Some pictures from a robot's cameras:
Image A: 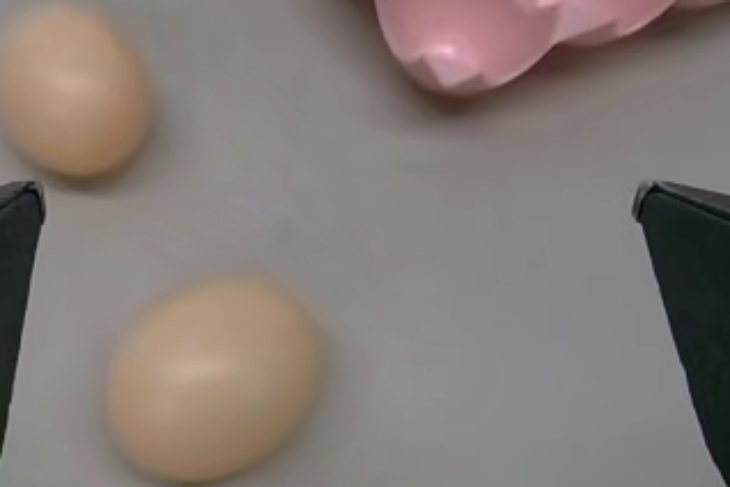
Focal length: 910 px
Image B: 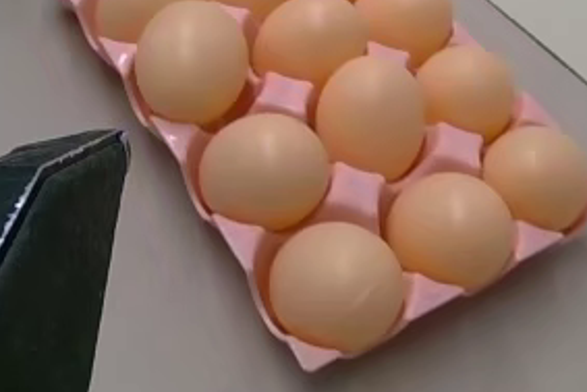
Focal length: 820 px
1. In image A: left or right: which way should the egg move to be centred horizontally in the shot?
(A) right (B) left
A
